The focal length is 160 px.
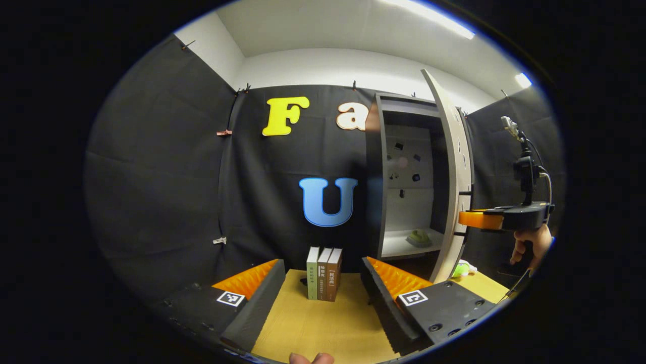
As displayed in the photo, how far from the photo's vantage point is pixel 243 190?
0.848 metres

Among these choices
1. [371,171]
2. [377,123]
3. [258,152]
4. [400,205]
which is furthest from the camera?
[258,152]

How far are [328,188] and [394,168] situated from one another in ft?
1.273

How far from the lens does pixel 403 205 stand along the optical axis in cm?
76.2

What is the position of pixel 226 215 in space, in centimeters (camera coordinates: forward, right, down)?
(78.8, -54.3, 19.8)

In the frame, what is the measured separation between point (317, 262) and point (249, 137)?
83.3 cm

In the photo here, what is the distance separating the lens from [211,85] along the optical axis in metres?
0.565

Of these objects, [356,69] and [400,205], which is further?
[356,69]

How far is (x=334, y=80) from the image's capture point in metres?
0.918

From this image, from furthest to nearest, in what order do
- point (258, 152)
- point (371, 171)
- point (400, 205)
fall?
point (258, 152)
point (400, 205)
point (371, 171)

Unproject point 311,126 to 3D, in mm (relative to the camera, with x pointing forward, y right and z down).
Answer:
(908, -64, -396)

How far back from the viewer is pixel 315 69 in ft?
3.005

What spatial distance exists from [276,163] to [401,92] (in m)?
1.057

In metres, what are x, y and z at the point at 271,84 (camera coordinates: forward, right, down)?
(0.906, -0.359, -0.820)

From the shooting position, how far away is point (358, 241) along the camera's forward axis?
89.5cm

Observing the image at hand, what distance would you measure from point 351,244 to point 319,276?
15.36 inches

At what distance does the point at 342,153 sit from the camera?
2.997ft

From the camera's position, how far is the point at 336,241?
89.6 cm

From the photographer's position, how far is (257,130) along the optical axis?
869 millimetres

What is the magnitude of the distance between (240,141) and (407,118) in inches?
35.26

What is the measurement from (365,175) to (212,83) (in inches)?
43.07

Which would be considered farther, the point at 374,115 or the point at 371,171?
the point at 371,171

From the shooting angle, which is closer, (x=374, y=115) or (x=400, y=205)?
(x=374, y=115)
